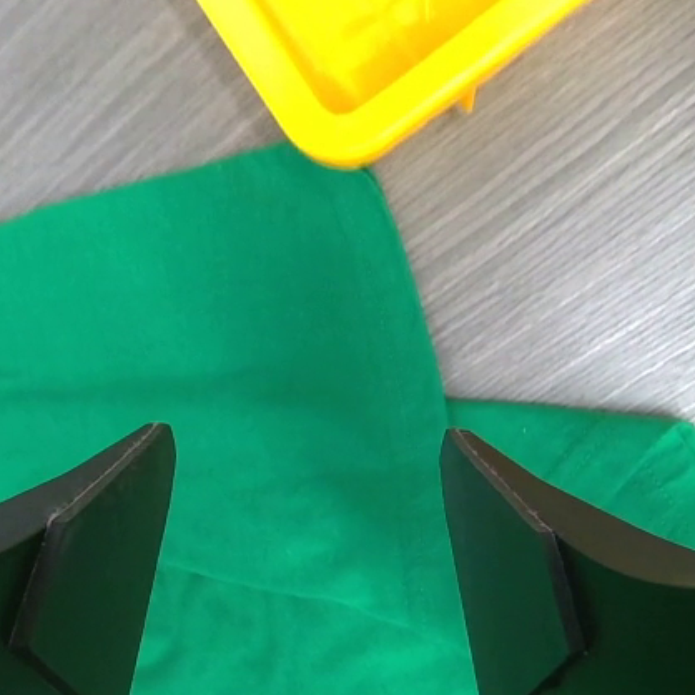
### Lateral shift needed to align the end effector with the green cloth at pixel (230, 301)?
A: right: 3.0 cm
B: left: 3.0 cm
B: left: 3.0 cm

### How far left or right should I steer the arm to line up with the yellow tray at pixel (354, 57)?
Right: 1.6 cm

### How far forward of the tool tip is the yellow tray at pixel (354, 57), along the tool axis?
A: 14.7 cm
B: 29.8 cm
A: 14.7 cm

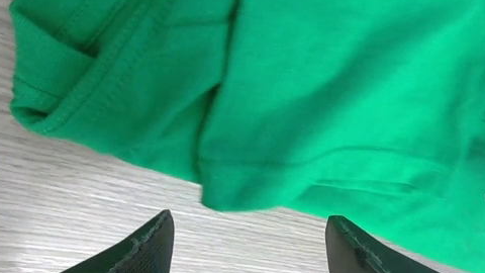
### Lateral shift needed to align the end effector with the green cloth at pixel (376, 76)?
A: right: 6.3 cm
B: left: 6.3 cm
A: right: 6.3 cm

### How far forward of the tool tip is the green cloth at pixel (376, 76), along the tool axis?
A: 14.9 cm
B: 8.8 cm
B: 8.8 cm

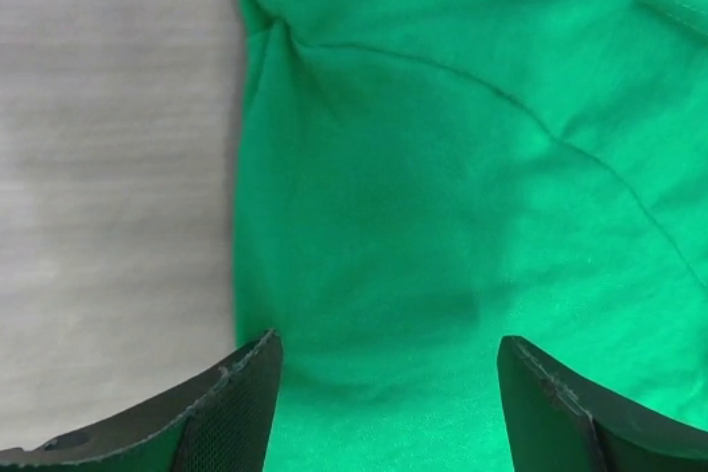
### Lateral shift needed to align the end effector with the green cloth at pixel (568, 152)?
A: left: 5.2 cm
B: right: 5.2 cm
B: right: 5.2 cm

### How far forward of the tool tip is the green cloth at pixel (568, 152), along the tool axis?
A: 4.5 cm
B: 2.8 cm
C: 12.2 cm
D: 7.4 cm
A: 4.5 cm

